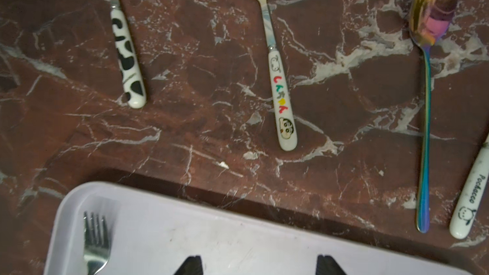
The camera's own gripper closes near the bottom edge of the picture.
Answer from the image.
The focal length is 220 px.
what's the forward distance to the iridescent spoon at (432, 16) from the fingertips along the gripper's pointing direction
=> Approx. 150 millimeters
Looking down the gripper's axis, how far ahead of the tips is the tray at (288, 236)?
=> Approx. 80 millimeters
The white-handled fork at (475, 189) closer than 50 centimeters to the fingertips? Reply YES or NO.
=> YES
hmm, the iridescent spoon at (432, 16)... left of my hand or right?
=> Right
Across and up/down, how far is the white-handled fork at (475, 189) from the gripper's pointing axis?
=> Right 190 millimeters, then down 34 millimeters
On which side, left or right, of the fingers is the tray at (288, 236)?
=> Right
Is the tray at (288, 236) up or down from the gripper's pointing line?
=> Down
